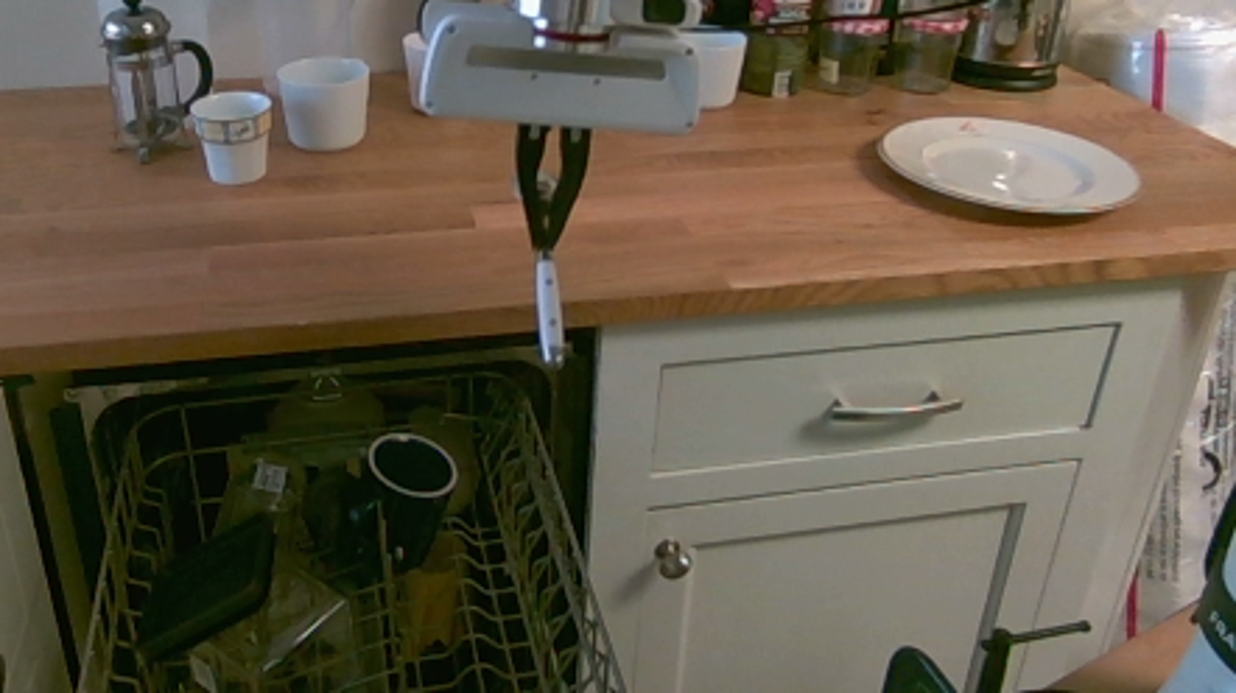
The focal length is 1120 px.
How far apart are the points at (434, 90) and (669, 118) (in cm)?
17.2
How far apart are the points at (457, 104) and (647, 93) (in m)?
0.137
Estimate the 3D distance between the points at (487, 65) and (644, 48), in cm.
11.1
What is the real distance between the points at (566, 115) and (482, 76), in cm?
6.8
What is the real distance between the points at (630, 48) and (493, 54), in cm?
9.7
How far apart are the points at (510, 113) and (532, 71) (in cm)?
3.5
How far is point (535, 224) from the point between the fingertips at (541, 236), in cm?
1.8
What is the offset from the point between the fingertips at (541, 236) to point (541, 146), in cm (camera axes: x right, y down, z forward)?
-0.3, -6.7, -3.7
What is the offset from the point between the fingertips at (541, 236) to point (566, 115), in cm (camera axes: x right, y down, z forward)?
1.5, -8.9, -5.2
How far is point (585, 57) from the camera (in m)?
0.799
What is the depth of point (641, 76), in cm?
80.4
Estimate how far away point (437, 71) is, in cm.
79.6
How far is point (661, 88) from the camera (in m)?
0.806
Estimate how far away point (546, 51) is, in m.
0.797
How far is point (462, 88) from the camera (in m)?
0.802
